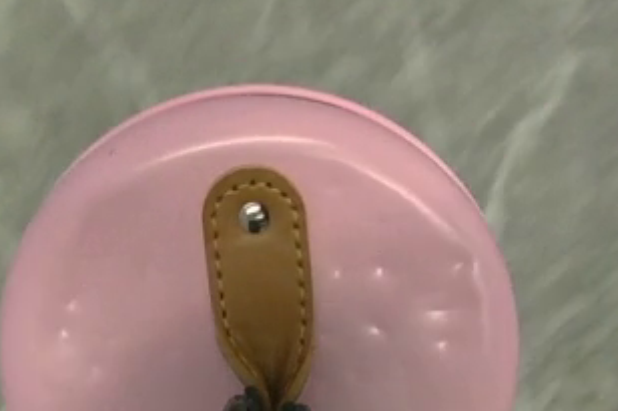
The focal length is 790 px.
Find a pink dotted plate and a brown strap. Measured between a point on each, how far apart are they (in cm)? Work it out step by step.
Pink dotted plate: pixel (113, 367), depth ≈ 15.0 cm
Brown strap: pixel (255, 213), depth ≈ 14.2 cm
Difference in the image plane ≈ 4.0 cm
Depth difference = 15.0 - 14.2 = 0.8 cm
Distance = √(difference in the image plane² + depth difference²) = √(4.0² + 0.8²) = 4.1 cm
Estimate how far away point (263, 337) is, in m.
0.148
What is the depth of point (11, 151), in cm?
43.5
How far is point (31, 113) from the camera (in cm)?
44.3
